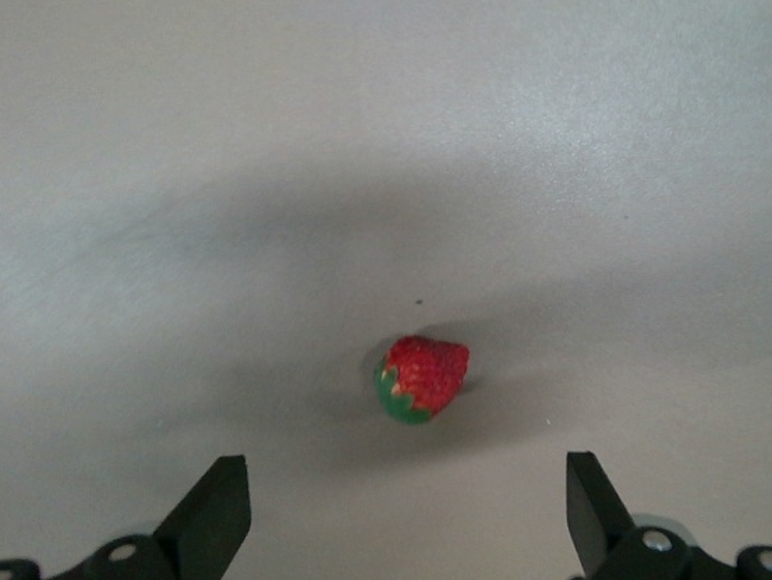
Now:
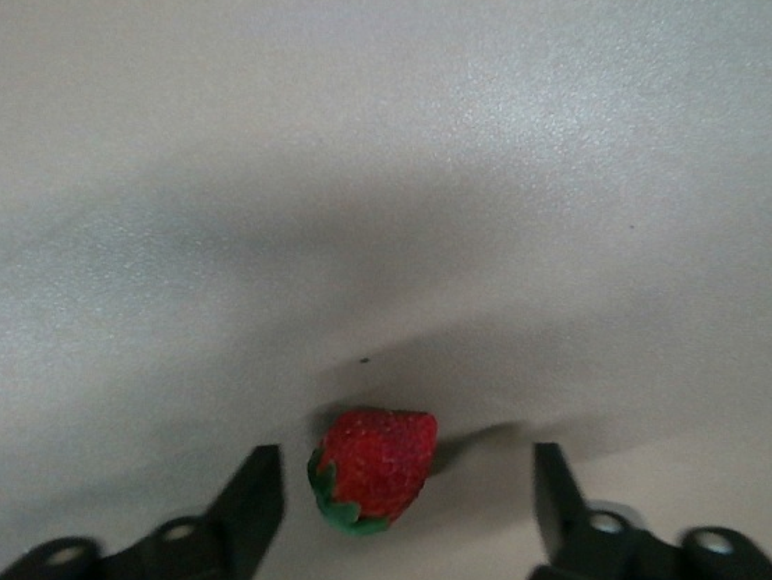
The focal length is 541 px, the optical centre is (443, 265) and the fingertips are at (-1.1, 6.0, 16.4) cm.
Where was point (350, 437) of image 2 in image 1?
[407, 352]
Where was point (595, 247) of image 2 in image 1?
[597, 230]
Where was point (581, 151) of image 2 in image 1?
[592, 158]
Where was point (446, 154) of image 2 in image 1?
[491, 153]
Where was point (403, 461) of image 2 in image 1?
[445, 373]
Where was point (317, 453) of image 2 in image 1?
[382, 362]
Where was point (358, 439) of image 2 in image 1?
[413, 354]
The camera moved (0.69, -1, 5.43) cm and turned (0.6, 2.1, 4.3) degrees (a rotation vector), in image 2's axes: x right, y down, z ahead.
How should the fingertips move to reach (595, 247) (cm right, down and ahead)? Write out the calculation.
Same point in image 1: (597, 230)
Lens distortion: small
With the camera's turn undone = (597, 230) rotated by (-0.6, -2.1, -4.3) degrees = (573, 225)
Parallax in x = 573 - 595 = -22 px
Pixels from centre = 573 - 443 = 130 px
Depth = (focal length * move right - pixels from centre * move ahead) / parallax = (541 * 0.69 - 130 * 5.43) / (-22) = (373.29 - 705.9) / (-22) = -332.61 / (-22) = 15.1 cm
Right of the camera = (x - centre x) * depth / focal length = (595 - 443) * 15.1 / 541 = 4.2 cm
Down from the camera = (y - centre y) * depth / focal length = (247 - 265) * 15.1 / 541 = -0.5 cm
From the fingertips = (right, down, depth) - fingertips = (4.2, -0.5, 15.1) - (-1.1, 6.0, 16.4) = (5.3, -6.5, -1.3) cm
Between the fingers? no
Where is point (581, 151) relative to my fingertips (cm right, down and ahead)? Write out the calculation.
Same point in image 1: (592, 158)
Lens distortion: small
With the camera's turn undone = (592, 158) rotated by (-0.6, -2.1, -4.3) degrees = (563, 155)
Parallax in x = 563 - 581 = -18 px
Pixels from centre = 563 - 443 = 120 px
Depth = (focal length * move right - pixels from centre * move ahead) / parallax = (541 * 0.69 - 120 * 5.43) / (-18) = (373.29 - 651.6) / (-18) = -278.31 / (-18) = 15.5 cm
Right of the camera = (x - centre x) * depth / focal length = (581 - 443) * 15.5 / 541 = 4.0 cm
Down from the camera = (y - centre y) * depth / focal length = (151 - 265) * 15.5 / 541 = -3.3 cm
From the fingertips = (right, down, depth) - fingertips = (4.0, -3.3, 15.5) - (-1.1, 6.0, 16.4) = (5.1, -9.3, -0.9) cm
Between the fingers? no
